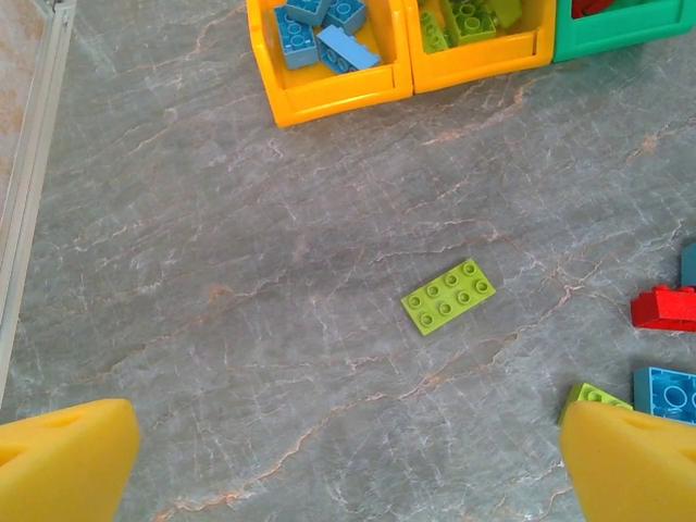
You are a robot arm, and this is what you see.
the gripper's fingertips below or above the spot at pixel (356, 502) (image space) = above
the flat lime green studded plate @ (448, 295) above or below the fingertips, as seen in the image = above
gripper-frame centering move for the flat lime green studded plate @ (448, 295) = right 2.9 inches and down 3.5 inches
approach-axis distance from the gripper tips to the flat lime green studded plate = 8.2 inches
